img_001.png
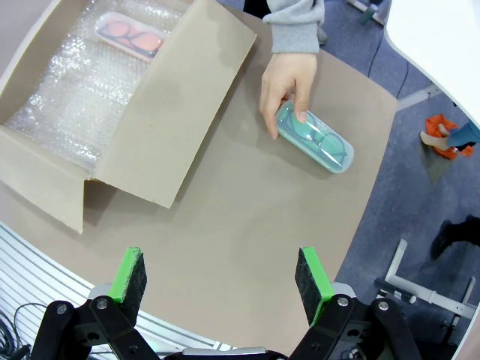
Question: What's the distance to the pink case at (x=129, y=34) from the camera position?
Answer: 16.3 inches

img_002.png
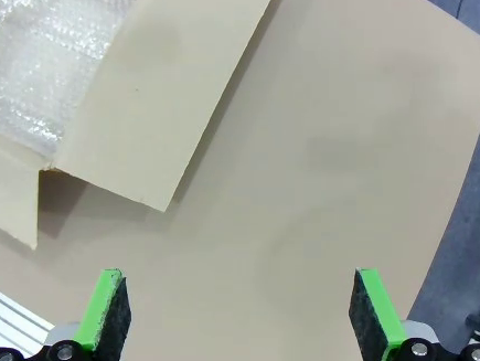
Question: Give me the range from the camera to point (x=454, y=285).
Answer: 55.0 inches

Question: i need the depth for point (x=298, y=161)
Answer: 18.1 inches

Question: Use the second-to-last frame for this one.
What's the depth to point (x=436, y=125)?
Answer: 59.7 inches

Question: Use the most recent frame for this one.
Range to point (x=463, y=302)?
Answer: 55.0 inches

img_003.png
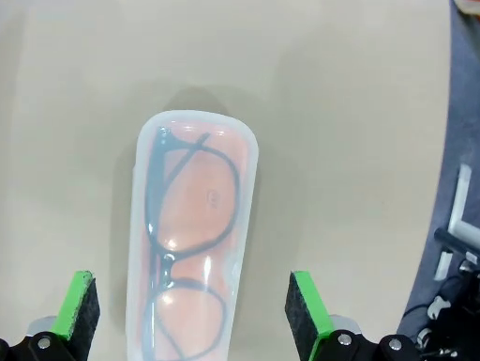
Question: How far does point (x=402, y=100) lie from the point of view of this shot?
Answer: 7.8 inches

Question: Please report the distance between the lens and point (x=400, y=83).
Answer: 7.7 inches

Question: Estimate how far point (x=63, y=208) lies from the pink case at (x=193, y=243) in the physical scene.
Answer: 3.2 inches

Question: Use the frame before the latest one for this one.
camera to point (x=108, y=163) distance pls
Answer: 14.9 inches

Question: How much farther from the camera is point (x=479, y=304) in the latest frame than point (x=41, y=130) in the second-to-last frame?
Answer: 30.9 inches

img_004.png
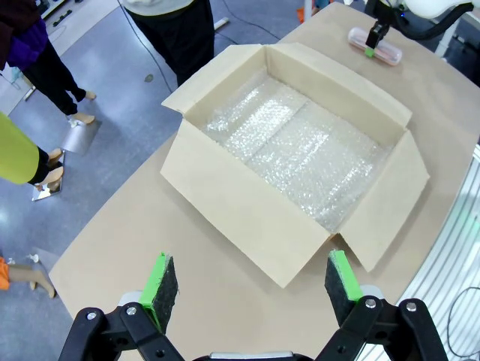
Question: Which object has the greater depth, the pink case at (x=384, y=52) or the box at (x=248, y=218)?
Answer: the pink case

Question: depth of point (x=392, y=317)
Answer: 3.5 inches

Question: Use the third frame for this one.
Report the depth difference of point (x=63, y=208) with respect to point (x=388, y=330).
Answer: -1.7 inches

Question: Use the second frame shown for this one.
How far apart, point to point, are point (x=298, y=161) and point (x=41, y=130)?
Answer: 12.2 inches

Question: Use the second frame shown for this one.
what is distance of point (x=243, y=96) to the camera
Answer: 18.0 inches

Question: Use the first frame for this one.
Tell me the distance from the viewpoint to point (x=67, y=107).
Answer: 16.2 inches

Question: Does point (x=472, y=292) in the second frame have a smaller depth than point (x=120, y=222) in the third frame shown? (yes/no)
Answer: no

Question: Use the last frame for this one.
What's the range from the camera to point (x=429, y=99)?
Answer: 22.1 inches

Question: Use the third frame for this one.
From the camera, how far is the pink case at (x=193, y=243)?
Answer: 7.7 inches

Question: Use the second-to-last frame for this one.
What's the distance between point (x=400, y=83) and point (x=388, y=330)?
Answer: 7.0 inches

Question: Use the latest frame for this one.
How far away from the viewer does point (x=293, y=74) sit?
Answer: 22.4 inches

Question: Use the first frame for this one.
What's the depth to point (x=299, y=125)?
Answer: 17.4 inches

